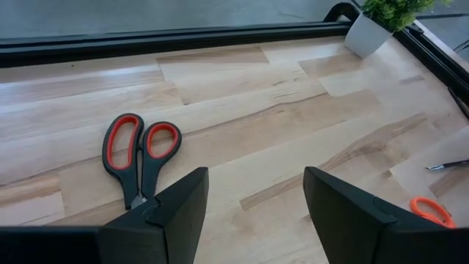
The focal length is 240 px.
(1) Which gripper side, right or left, should face the red-handled scissors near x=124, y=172 for a sideways push, as the camera sees it?
Solution: Left.
(2) Measuring x from the photo's centre, increasing to the right, is the red-handled scissors's horizontal error negative or positive?
Solution: Negative.
